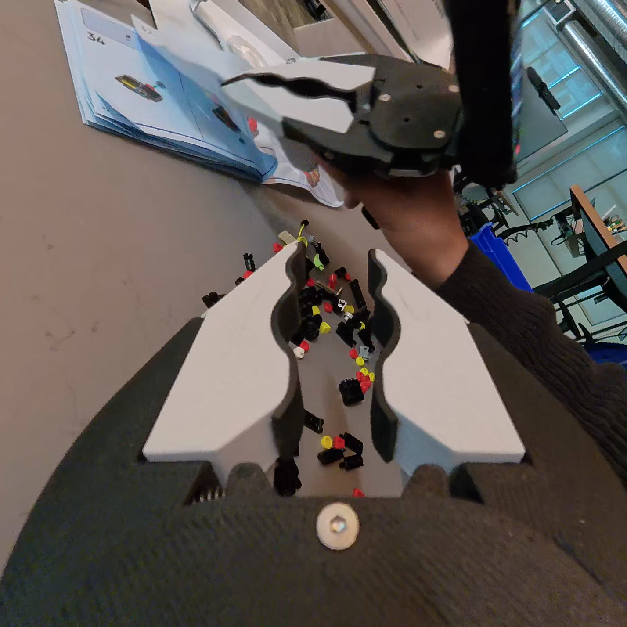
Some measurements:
Estimate, in the real 3D scene, the distance from the spot at column 291, row 283 to the spot at column 26, row 43. Answer in cm. Number only.
22.5
Find the distance between the spot at column 26, row 43 and the camera. Answer in cm. Number only.
19.9
Which of the spot at column 137, row 405 and the spot at column 96, row 200 is at the greater distance from the camera?
spot at column 96, row 200
I'd like the distance from the camera to the spot at column 99, row 239. Answer in cm. Number only.
18.4
For this image, determine the depth of the spot at column 565, row 476. Answer in cm. Number only.
5.9
From where the camera is, is the spot at column 291, row 283 the more distant one compared to the spot at column 257, row 111? Answer yes or no.
no
